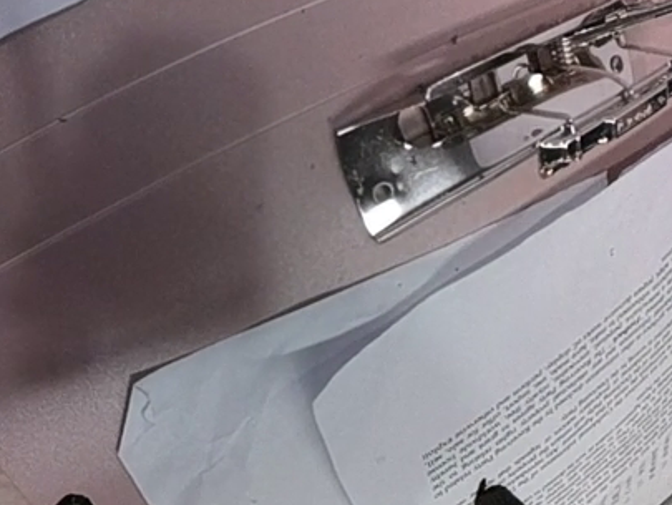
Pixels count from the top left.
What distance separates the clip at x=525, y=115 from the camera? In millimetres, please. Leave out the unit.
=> 146
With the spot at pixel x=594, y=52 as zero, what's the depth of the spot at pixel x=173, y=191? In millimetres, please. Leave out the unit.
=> -31
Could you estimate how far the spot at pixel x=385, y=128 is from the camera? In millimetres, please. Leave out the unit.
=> 132
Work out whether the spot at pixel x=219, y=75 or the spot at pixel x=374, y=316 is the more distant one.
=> spot at pixel x=374, y=316
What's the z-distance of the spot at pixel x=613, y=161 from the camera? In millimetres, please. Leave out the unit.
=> 167
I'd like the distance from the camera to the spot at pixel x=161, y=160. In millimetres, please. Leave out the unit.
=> 114
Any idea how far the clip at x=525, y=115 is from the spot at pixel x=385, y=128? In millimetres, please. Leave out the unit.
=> 42
